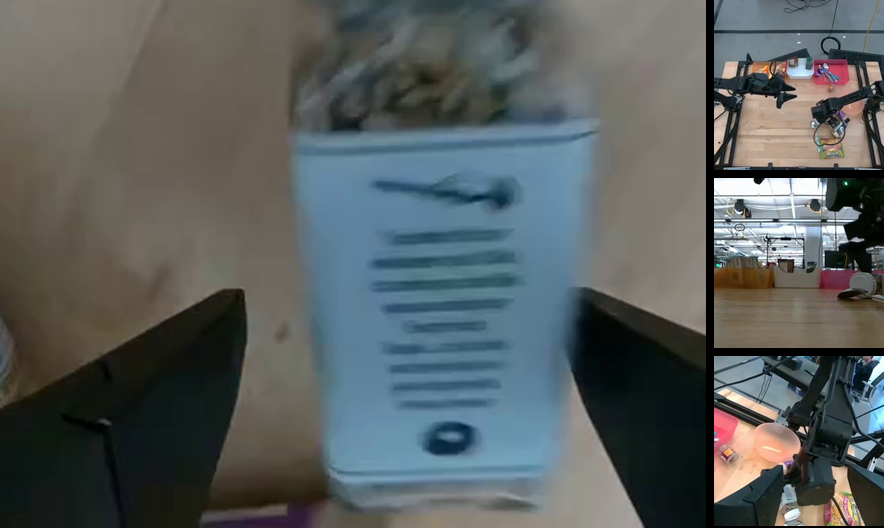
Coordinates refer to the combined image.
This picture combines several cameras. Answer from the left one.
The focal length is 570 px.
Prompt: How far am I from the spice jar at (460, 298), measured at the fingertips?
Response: About 2.6 cm.

